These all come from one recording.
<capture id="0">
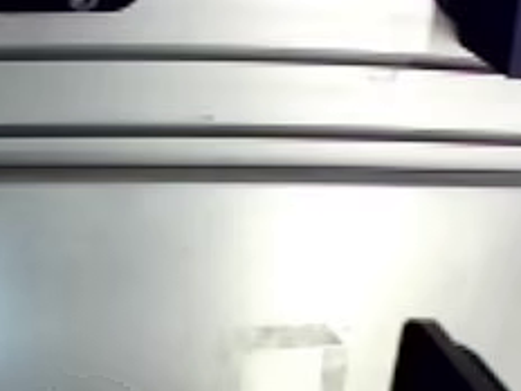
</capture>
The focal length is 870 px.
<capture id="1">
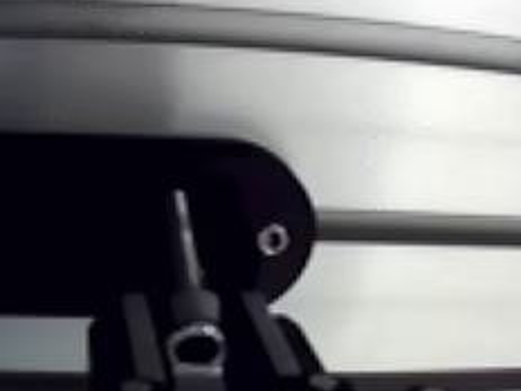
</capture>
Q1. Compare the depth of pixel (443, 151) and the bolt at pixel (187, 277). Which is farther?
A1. pixel (443, 151)

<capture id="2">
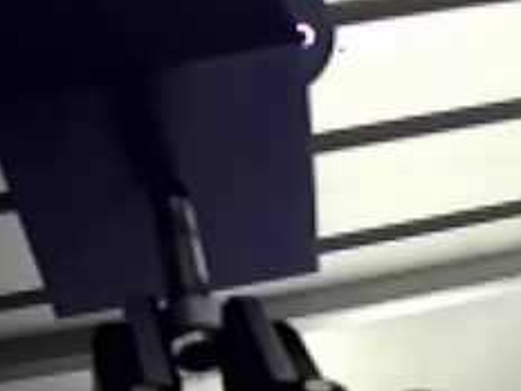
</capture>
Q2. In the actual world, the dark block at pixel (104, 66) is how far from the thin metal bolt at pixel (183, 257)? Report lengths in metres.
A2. about 0.046 meters

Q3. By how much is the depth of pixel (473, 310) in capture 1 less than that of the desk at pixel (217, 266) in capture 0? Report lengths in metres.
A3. 0.322 meters

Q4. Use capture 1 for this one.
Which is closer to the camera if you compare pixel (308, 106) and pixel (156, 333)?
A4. pixel (156, 333)

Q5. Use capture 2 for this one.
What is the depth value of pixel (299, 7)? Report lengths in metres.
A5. about 0.254 meters

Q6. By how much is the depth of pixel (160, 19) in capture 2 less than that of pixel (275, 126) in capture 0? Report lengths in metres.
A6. 0.352 meters

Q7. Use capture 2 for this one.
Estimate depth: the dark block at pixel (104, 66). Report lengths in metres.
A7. about 0.190 meters

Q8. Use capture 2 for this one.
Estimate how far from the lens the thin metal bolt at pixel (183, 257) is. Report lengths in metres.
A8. about 0.188 meters

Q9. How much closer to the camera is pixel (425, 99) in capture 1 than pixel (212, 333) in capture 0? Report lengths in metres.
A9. 0.371 meters

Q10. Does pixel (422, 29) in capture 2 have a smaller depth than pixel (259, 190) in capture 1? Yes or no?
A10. no

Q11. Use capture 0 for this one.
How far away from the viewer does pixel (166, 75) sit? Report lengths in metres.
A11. about 0.523 meters

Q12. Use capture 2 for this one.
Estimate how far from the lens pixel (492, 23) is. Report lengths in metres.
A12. about 0.281 meters

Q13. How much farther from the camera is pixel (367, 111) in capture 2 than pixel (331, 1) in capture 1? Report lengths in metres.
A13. 0.087 meters

